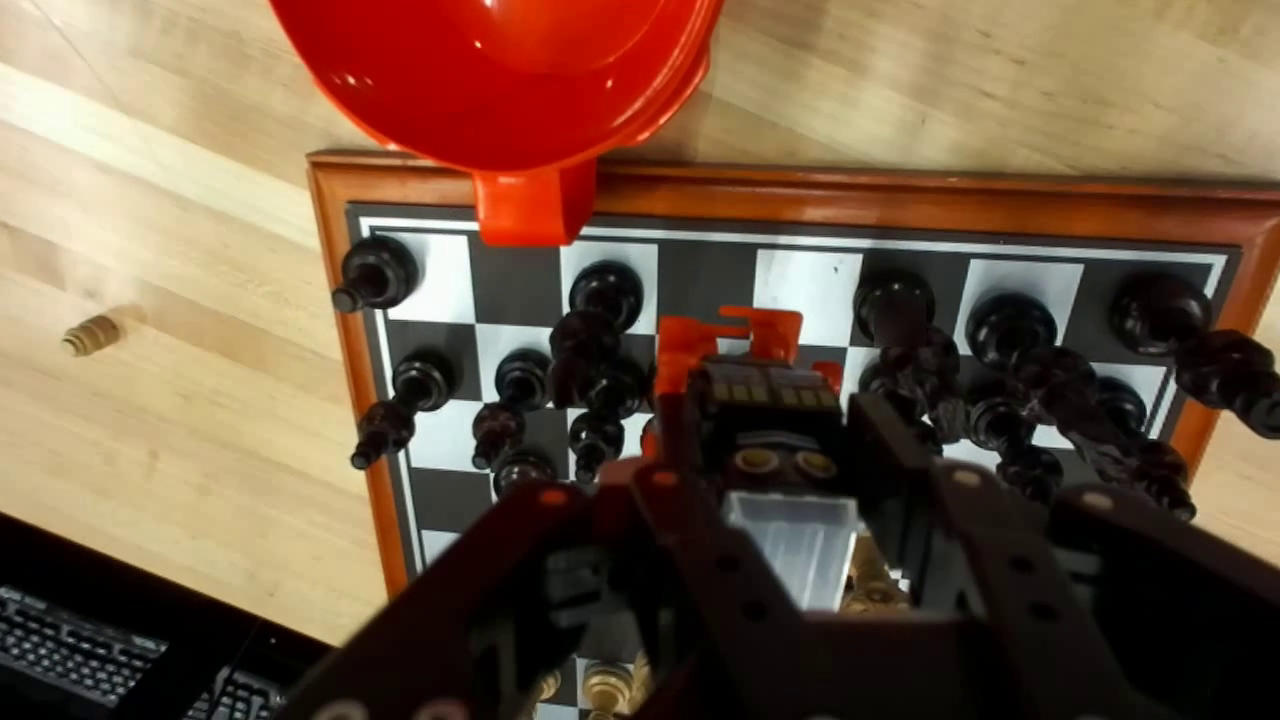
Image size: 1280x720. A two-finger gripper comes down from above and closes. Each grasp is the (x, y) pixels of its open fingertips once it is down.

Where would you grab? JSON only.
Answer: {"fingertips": [[864, 390], [995, 342]]}

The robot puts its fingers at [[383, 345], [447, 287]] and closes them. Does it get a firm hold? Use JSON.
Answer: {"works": false, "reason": "slips"}

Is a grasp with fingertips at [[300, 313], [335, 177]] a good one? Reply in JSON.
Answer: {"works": false, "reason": "misses"}

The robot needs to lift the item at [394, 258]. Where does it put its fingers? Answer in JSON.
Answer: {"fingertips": [[328, 312], [422, 227]]}

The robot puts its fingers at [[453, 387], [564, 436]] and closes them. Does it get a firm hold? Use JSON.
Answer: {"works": true}

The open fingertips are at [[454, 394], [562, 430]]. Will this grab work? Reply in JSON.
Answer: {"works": true}

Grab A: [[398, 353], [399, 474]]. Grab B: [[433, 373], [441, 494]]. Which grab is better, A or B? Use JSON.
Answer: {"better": "A", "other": "slips"}

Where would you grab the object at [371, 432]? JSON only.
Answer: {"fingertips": [[395, 475], [400, 350]]}

